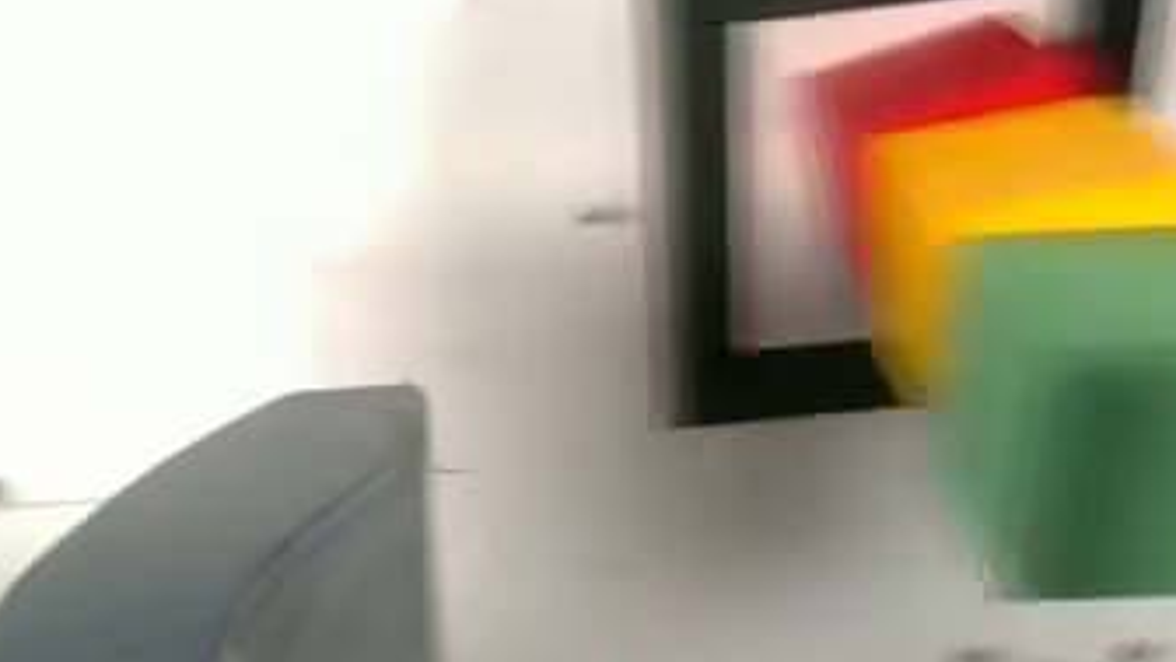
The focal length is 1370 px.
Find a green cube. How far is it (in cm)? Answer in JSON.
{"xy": [1149, 387], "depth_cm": 17.0}
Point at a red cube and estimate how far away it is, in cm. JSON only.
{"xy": [978, 68], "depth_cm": 25.0}
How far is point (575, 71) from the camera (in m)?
0.269
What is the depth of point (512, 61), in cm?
26.8
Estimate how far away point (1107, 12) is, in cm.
25.8
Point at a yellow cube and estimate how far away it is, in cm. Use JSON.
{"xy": [1072, 166], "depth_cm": 21.3}
